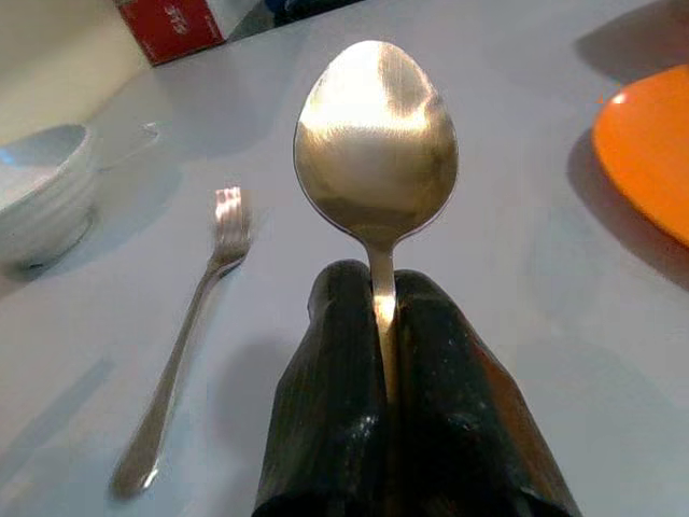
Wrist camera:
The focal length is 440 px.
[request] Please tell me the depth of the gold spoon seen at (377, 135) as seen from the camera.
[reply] 11 centimetres
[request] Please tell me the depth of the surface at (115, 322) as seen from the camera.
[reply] 25 centimetres
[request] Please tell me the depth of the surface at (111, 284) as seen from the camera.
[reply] 28 centimetres
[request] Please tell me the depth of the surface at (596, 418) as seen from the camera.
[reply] 14 centimetres
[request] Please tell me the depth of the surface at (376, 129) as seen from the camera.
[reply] 11 centimetres
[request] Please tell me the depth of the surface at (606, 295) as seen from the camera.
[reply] 17 centimetres
